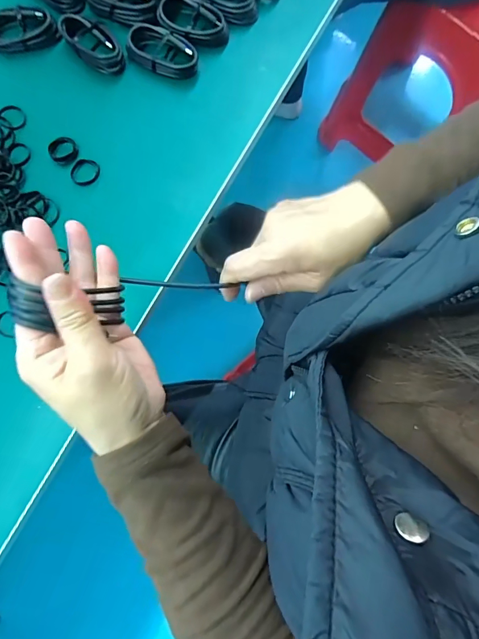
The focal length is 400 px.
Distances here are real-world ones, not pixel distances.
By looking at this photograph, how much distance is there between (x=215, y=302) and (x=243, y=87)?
0.488 meters

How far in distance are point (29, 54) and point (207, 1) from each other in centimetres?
18.8

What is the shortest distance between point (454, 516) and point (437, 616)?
4.1 centimetres

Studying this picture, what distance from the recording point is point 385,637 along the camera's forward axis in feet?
0.298

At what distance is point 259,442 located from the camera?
0.403 m

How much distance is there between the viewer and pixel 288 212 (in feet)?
0.941

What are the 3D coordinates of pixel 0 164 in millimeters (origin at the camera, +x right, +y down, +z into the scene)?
(-223, -145, 369)

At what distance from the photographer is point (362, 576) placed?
0.101 m

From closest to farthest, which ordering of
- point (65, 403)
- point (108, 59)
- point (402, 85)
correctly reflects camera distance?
1. point (65, 403)
2. point (108, 59)
3. point (402, 85)

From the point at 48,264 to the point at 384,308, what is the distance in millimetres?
194

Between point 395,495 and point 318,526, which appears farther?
point 395,495

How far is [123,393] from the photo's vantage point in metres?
0.229

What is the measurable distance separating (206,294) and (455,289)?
691 millimetres

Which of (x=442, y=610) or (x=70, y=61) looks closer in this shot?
(x=442, y=610)

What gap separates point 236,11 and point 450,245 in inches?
14.70

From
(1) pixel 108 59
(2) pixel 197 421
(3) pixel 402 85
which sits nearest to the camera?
(1) pixel 108 59

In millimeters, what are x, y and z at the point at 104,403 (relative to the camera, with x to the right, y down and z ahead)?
(-76, 47, 224)

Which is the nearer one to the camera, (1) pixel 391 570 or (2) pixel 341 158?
(1) pixel 391 570

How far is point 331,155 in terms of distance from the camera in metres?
1.178

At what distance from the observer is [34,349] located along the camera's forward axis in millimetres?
228

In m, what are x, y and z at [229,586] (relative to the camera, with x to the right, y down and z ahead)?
(-0.006, 0.173, 0.256)

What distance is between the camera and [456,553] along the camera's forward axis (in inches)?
4.77

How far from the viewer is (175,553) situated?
0.244m
